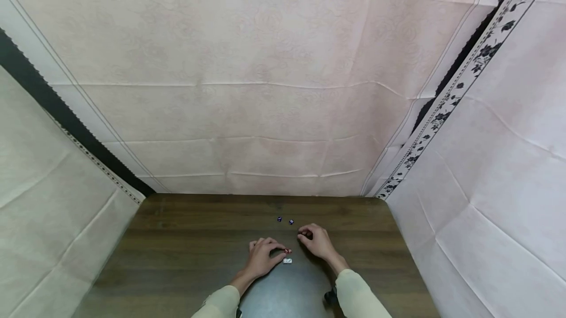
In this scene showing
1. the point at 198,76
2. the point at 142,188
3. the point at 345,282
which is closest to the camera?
the point at 198,76

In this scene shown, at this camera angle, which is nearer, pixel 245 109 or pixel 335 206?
pixel 245 109

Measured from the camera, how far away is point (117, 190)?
2.380 ft

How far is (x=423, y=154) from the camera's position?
684mm

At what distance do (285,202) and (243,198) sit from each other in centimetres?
17.8

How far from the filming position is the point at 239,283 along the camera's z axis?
551mm

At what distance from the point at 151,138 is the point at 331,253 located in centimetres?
63.2

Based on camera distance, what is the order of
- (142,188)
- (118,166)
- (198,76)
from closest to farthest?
(198,76) → (118,166) → (142,188)

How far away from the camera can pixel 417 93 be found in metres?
0.49

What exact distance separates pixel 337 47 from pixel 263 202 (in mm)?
666

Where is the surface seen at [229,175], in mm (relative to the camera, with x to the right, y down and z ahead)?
(-205, 69, 778)

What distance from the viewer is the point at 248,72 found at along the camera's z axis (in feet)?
1.56

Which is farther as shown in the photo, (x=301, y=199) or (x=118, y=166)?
(x=301, y=199)

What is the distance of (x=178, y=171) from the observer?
73.4cm

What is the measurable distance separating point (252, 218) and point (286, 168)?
0.874 feet

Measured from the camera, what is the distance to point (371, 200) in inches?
35.63

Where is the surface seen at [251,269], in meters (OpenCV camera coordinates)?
(-0.094, 0.348, 0.596)

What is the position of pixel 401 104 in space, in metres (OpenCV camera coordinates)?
(0.285, -0.148, 0.510)

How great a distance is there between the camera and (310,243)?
0.66m

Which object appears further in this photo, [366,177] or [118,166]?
[366,177]

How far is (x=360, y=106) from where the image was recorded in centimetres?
58.7

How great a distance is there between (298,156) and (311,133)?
4.28 inches

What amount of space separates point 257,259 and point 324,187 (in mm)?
379
